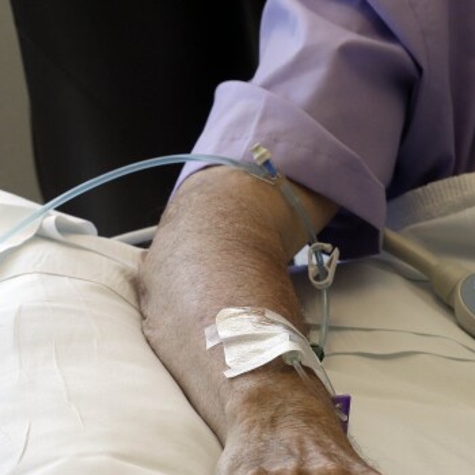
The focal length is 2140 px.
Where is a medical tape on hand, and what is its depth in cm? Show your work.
Position in the image: (261, 342)
Endpoints: (208, 326), (320, 361)
Apparent size = √((320 - 208)² + (361 - 326)²) = 117 px
Physical size ≈ 7.1 cm
Depth = focal length · physical size / apparent size = 2140 · 7.1 / 117 = 129.9 cm
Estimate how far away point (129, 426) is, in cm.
119.5
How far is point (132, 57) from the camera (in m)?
1.72
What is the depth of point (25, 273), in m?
1.35
